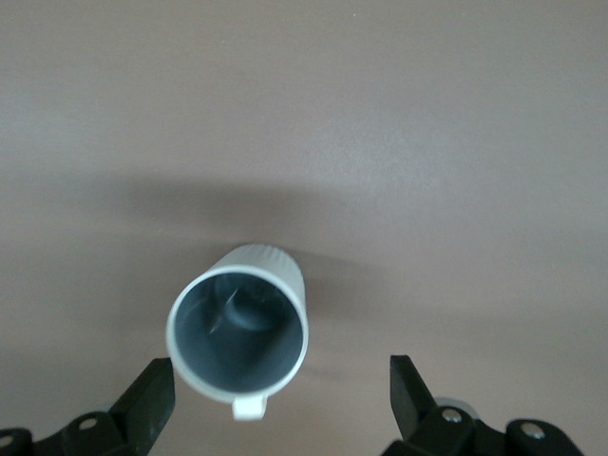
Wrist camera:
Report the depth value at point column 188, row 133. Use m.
0.283
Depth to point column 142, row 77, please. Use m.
0.278
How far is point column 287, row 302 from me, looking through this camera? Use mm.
286
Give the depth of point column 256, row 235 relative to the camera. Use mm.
293
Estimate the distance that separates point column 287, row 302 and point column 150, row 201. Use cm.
13.4
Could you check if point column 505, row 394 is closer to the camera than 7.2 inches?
no
